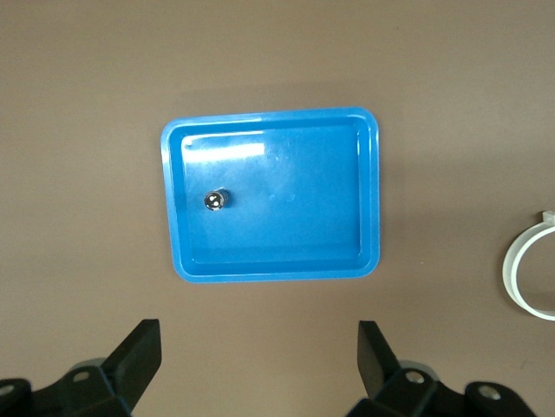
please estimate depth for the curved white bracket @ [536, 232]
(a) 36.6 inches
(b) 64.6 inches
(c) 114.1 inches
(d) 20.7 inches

(d)

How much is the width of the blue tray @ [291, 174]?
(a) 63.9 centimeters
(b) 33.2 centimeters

(b)

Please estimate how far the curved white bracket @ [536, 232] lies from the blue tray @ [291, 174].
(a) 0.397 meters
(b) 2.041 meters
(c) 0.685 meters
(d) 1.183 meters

(a)

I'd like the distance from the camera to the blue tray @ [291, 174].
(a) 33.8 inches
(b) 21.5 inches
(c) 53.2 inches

(b)

